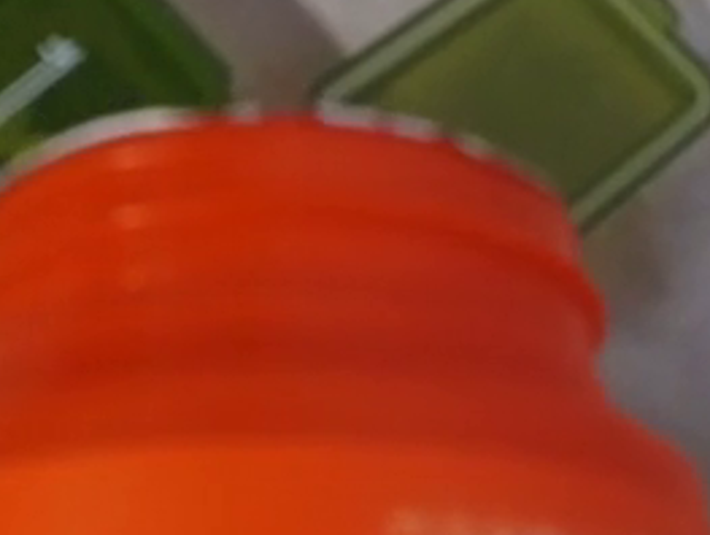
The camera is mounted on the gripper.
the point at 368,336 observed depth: 6.5 cm.
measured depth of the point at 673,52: 14.7 cm.
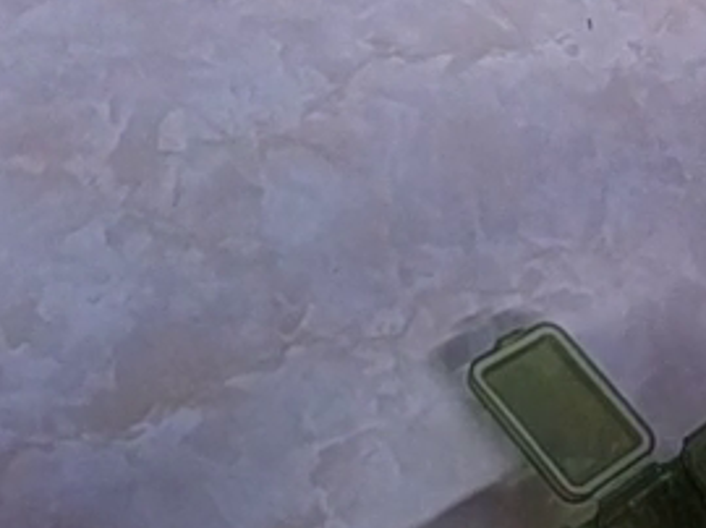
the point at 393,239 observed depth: 22.9 cm.
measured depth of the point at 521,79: 26.9 cm.
